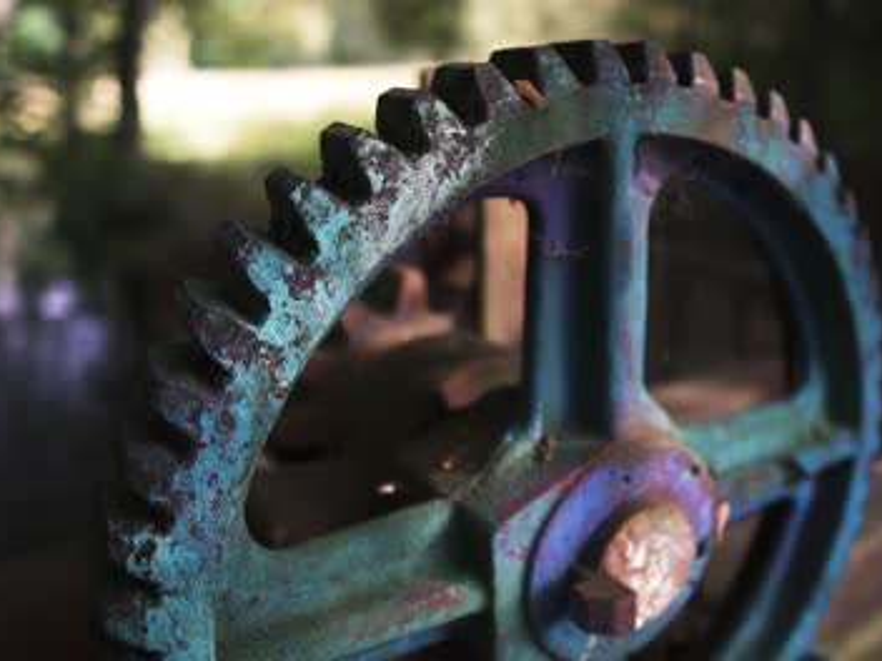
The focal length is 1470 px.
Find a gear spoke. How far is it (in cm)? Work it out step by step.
Pixel: (585, 286)
Edge pixels: (585, 143), (585, 431)
Size in pixels = 431 − 143 = 288 px
Actual size ≈ 17.3 cm
Distance from the camera = focal length × actual size ÷ size in pixels = 1470 × 17.3 ÷ 288 = 88.3 cm
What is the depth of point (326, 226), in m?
0.740
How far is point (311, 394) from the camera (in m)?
1.041
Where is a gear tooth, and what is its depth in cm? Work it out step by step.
Pixel: (477, 91)
Edge pixels: (434, 81), (522, 106)
Size in pixels = √((522 − 434)² + (106 − 81)²) = 91 px
Actual size ≈ 4.8 cm
Distance from the camera = focal length × actual size ÷ size in pixels = 1470 × 4.8 ÷ 91 = 77.5 cm
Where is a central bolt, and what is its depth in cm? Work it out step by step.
Pixel: (637, 572)
Edge pixels: (590, 629), (685, 514)
Size in pixels = √((685 − 590)² + (629 − 514)²) = 149 px
Actual size ≈ 9.0 cm
Distance from the camera = focal length × actual size ÷ size in pixels = 1470 × 9.0 ÷ 149 = 88.8 cm
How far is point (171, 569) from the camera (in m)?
0.737
